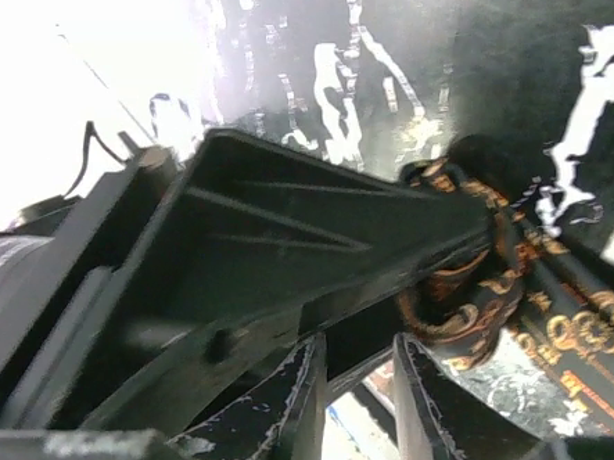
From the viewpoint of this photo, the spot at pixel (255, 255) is 14 cm away.
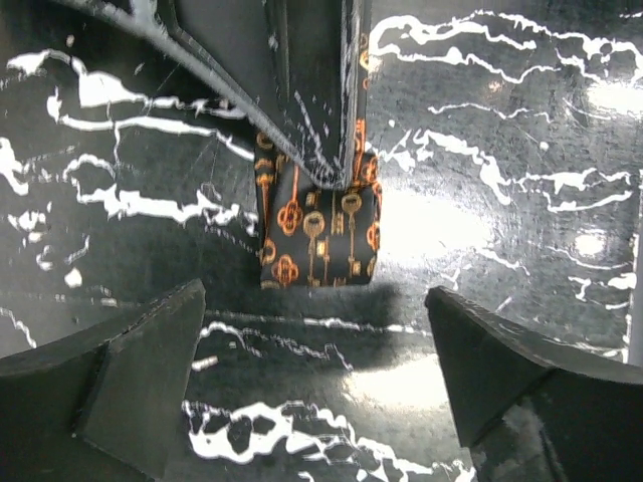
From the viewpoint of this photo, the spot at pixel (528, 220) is 18 cm away.
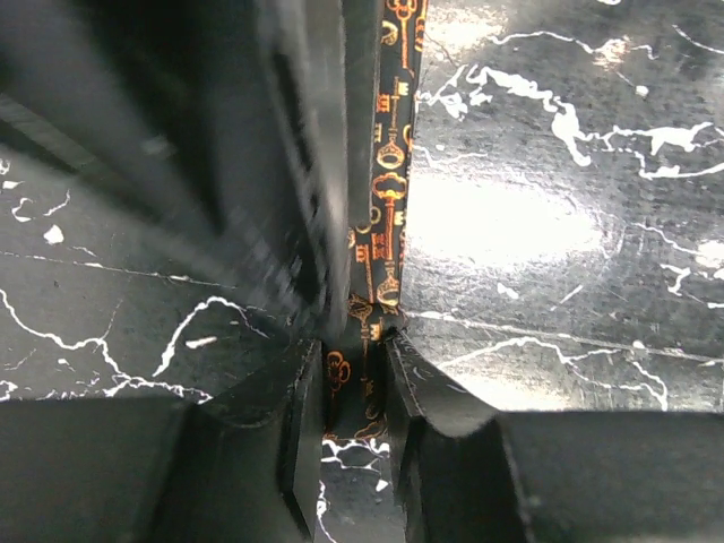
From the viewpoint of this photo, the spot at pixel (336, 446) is 17 cm away.
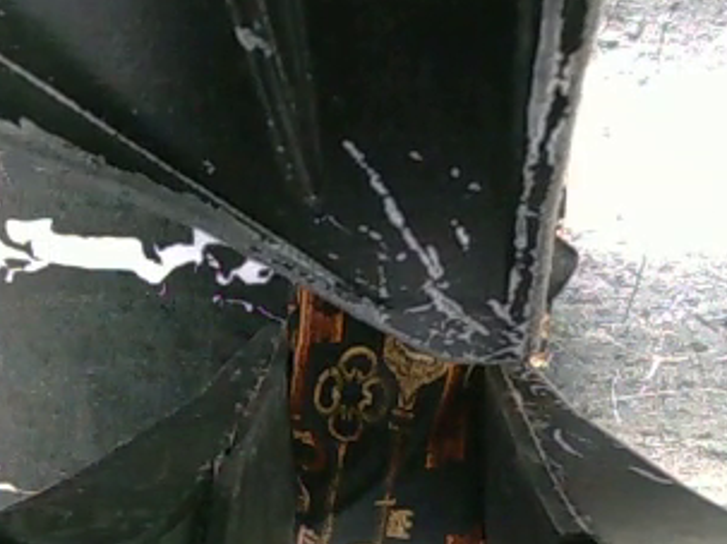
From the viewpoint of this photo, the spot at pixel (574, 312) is 15 cm away.
